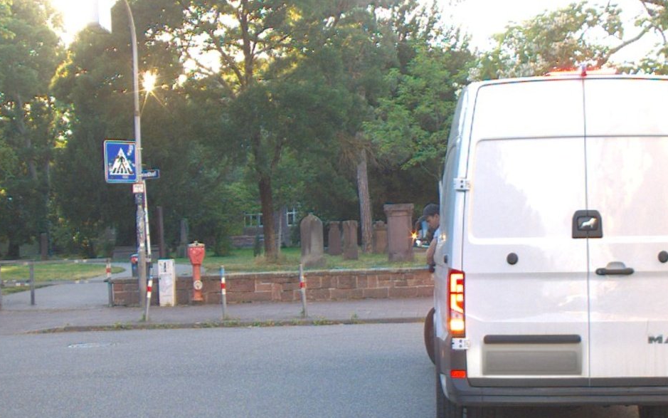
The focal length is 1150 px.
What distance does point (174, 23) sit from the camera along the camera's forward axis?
40.0 m

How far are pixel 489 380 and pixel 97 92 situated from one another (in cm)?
3378

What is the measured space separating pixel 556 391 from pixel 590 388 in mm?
221

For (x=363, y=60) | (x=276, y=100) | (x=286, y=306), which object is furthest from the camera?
(x=363, y=60)

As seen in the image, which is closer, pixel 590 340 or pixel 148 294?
pixel 590 340

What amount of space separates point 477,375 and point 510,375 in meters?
0.22

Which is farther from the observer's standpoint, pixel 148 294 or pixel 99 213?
pixel 99 213

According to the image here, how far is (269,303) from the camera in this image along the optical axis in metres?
24.0

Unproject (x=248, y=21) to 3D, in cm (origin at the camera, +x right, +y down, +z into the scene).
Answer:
(-366, -765, 4937)

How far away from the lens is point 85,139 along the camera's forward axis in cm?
6647

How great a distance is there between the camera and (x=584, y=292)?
7672 mm

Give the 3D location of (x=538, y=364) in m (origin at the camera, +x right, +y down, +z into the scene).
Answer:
(1.38, 1.00, 7.71)

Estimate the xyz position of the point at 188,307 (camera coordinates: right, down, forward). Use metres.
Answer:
(-3.02, 1.95, 23.92)

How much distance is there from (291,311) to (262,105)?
1754 cm

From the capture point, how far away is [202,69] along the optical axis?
41.4 metres

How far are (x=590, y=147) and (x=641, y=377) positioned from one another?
150 cm

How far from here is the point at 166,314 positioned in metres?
22.7

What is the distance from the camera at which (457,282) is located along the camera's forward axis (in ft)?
25.3

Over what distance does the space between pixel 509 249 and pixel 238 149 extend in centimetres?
3271

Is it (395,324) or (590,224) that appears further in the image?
(395,324)

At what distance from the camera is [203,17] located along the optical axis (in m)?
40.5

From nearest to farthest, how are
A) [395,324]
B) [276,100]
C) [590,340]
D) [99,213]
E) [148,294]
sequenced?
1. [590,340]
2. [395,324]
3. [148,294]
4. [276,100]
5. [99,213]

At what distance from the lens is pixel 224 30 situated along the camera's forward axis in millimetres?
40408
